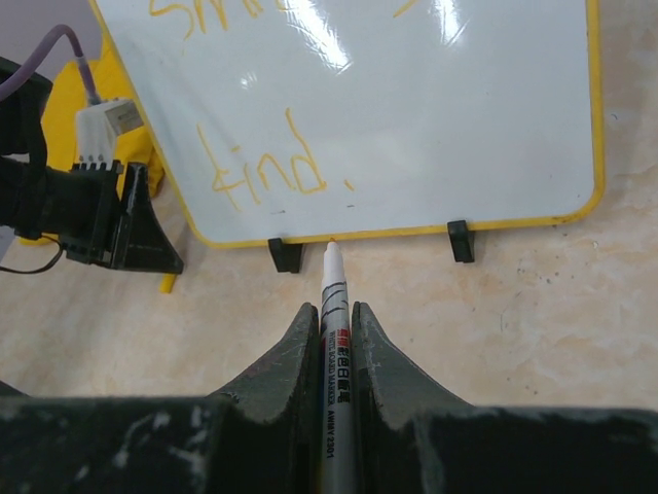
If you measured straight from pixel <463, 190> to the white marker seen at <334, 283> with a ruler, what would you get? Measure in cm. Round it.
Answer:
17 cm
In this image, which is closer: the white marker seen at <334, 283> or pixel <340, 59>?
Answer:
The white marker seen at <334, 283>
depth of pixel <521, 284> relative to pixel <46, 428>, how much more
Measure in cm. Round it.
Answer:
27 cm
Find the real distance, not the image one, between pixel <46, 428> and pixel <433, 110>. Measure in cm. Round it.
Answer:
29 cm
From the camera's point of view, is pixel <463, 190> or pixel <106, 471> farther away?
Answer:
Pixel <463, 190>
Range to pixel <423, 131>? Measure in cm. Round it.
Answer:
29 cm
